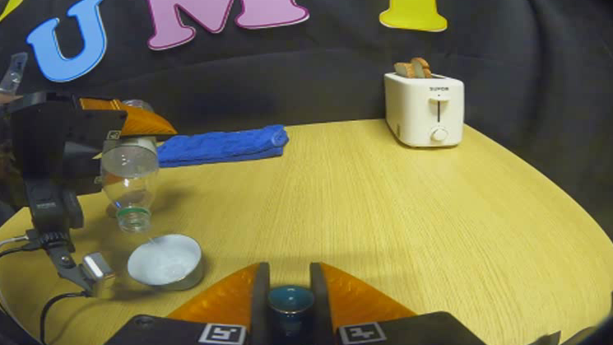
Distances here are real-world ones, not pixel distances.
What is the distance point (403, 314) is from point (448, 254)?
0.624ft

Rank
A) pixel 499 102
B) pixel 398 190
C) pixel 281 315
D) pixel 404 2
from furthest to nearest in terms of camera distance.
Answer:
pixel 499 102 → pixel 404 2 → pixel 398 190 → pixel 281 315

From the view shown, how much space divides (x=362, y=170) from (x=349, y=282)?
1.085 feet

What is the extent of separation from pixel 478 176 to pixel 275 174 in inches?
13.63

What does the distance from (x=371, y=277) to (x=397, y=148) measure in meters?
0.336

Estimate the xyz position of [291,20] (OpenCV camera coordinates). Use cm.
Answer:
(-2.7, -38.5, 49.9)

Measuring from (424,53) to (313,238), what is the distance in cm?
57.5

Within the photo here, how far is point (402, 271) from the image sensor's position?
227 mm

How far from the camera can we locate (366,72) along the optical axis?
0.592 meters

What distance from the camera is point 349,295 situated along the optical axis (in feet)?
0.337

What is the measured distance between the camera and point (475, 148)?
0.452m

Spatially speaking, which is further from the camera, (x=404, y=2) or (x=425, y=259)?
(x=404, y=2)

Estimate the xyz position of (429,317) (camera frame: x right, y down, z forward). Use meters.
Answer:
(0.045, 0.057, 0.072)

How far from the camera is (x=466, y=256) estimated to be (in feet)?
0.737

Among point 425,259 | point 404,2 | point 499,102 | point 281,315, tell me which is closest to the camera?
point 281,315

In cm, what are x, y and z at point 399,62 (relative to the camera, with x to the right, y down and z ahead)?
(23.5, -30.8, 57.3)

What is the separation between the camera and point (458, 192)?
33.3cm

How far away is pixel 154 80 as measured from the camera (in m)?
0.545

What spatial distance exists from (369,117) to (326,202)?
408 mm

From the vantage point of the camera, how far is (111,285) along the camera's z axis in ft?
0.734

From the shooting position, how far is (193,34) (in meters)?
0.488

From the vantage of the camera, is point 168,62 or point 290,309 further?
point 168,62

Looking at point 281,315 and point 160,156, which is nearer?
point 281,315
